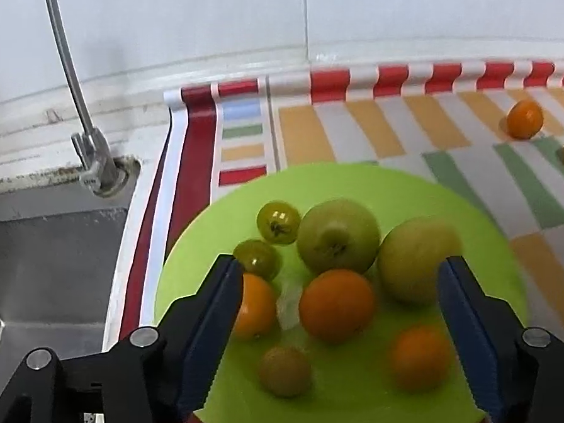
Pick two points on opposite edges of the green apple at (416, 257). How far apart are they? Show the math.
True size ~ 5.1 cm
Edges: (394, 298), (438, 217)
Size in pixels = sqrt((438 - 394)**2 + (298 - 217)**2) = 92 px
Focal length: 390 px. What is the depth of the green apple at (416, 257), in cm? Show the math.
Depth = focal length * true size / size in pixels = 390 * 5.1 / 92 = 21.6 cm
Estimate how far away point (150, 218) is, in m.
0.28
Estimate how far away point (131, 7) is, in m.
0.33
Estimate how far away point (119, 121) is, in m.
0.38
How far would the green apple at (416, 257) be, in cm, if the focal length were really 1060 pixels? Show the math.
Depth = focal length * true size / size in pixels = 1060 * 5.1 / 92 = 58.8 cm
